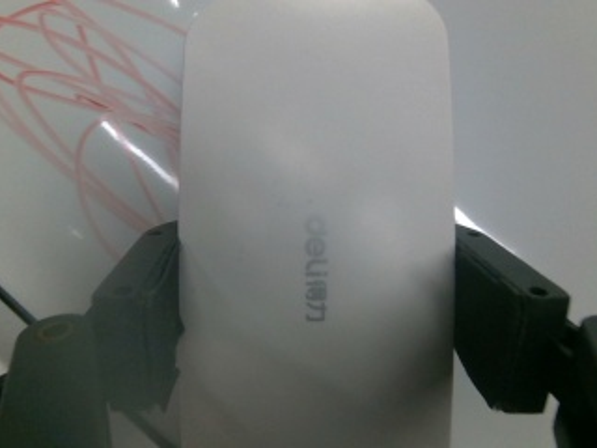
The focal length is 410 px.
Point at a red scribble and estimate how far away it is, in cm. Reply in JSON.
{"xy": [17, 84], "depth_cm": 12.1}
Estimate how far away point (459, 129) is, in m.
0.13
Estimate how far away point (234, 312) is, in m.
0.08
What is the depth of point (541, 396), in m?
0.07
